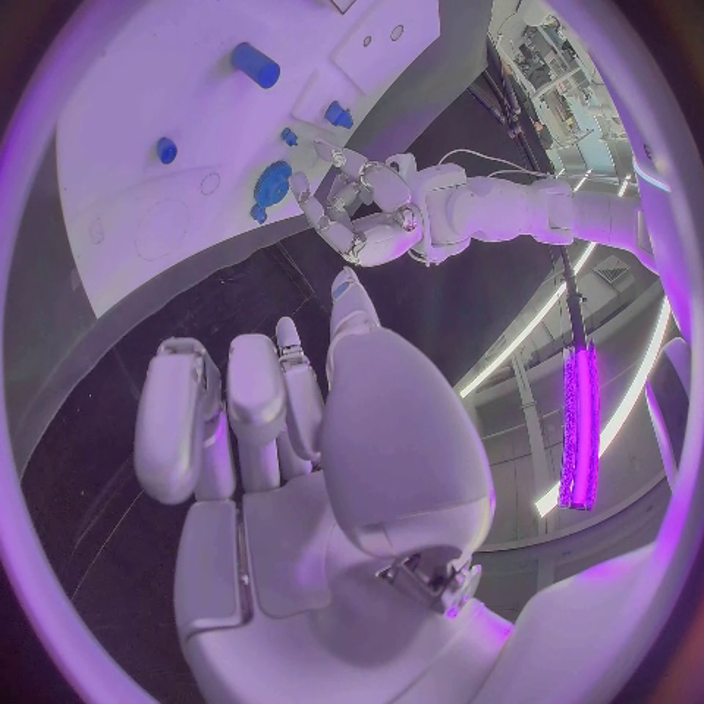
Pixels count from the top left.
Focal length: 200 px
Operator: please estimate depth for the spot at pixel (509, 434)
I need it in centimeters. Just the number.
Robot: 209.4
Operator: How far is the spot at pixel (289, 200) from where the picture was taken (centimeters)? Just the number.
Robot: 31.7
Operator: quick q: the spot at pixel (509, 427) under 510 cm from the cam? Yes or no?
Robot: yes
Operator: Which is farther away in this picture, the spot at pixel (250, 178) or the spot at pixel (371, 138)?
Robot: spot at pixel (371, 138)
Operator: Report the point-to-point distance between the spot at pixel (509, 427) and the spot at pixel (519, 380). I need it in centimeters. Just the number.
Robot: 54.9
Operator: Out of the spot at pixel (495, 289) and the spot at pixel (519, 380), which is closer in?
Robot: spot at pixel (495, 289)
